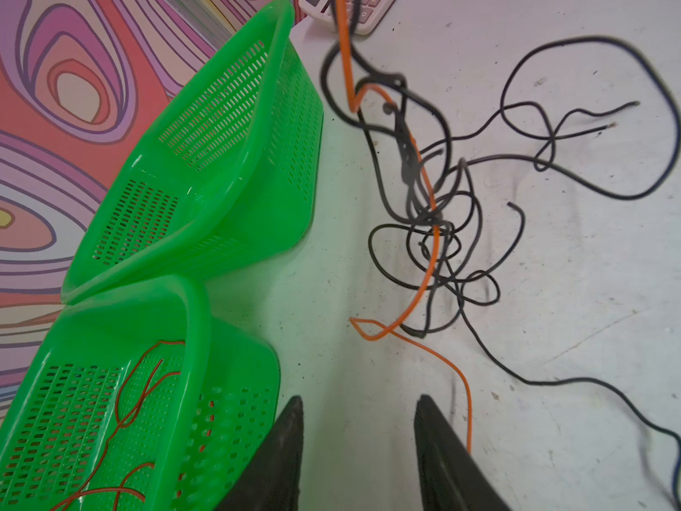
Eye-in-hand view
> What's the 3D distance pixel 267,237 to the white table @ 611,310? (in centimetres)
23.0 cm
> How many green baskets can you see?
I can see two green baskets.
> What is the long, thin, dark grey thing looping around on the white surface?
A tangled cable or cord.
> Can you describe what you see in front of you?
My dark gripper fingers are above a white surface with a tangle of dark and orange cables, next to green plastic baskets and a colourful swirly-patterned backdrop.
